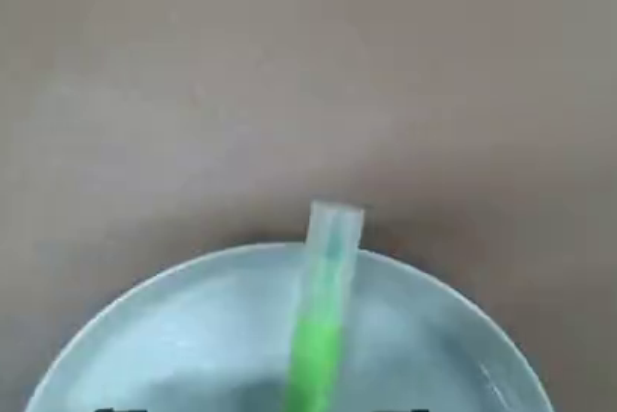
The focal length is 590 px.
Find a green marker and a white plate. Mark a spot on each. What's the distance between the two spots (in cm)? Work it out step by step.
Green marker: pixel (329, 251), depth ≈ 17.8 cm
White plate: pixel (187, 349), depth ≈ 19.7 cm
Gap in the image plane ≈ 5.7 cm
Depth gap = 19.7 − 17.8 = 1.9 cm
Straight-line distance = √(gap in the image plane² + depth gap²) = √(5.7² + 1.9²) = 6.0 cm
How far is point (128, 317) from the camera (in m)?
0.188
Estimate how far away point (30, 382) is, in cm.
20.0
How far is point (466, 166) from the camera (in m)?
0.202
